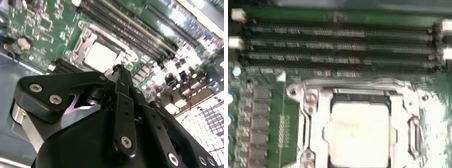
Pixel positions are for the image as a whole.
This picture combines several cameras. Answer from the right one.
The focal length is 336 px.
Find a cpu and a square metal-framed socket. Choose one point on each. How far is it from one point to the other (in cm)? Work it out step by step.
Cpu: pixel (360, 135), depth ≈ 22.8 cm
Square metal-framed socket: pixel (303, 135), depth ≈ 23.3 cm
Gap in the image plane ≈ 3.9 cm
Depth gap = 23.3 − 22.8 = 0.5 cm
Total distance = √(gap in the image plane² + depth gap²) = √(3.9² + 0.5²) = 3.9 cm
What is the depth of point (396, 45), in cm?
24.7
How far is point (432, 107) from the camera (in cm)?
24.1
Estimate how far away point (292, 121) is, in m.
0.237
